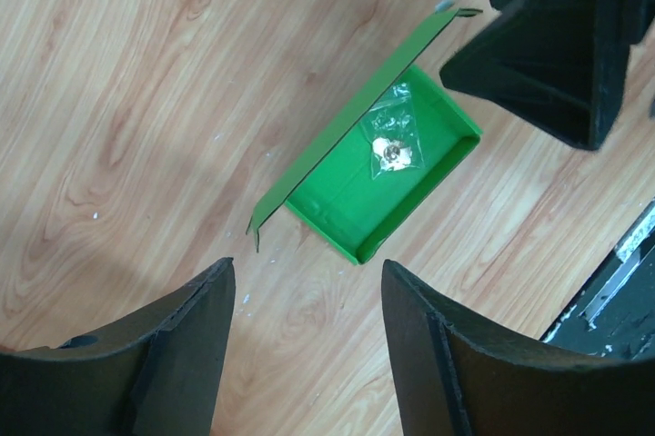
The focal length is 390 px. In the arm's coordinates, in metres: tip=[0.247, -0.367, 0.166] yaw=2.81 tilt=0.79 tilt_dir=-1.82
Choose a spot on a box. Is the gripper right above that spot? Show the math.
Box: pixel (353, 206)
Spot straight below the gripper: (322, 225)
Error right in the image: about 0.023 m
Error up in the image: about 0.013 m
Image right, in the arm's axes = (cos(yaw), sin(yaw)) = (cos(2.81), sin(2.81)) = (-0.946, 0.326)
Image up, in the arm's axes = (-sin(yaw), cos(yaw)) = (-0.326, -0.946)
Move = error right * image right + error up * image up = 0.023 * (-0.946, 0.326) + 0.013 * (-0.326, -0.946) = (-0.026, -0.005) m
Goal = tip + move = (0.247, -0.367) + (-0.026, -0.005) = (0.221, -0.372) m
Distance to move = sqrt((-0.026)^2 + (-0.005)^2) = 0.026 m
Lined up (within 0.02 m)? 0.026 >= 0.02, so no
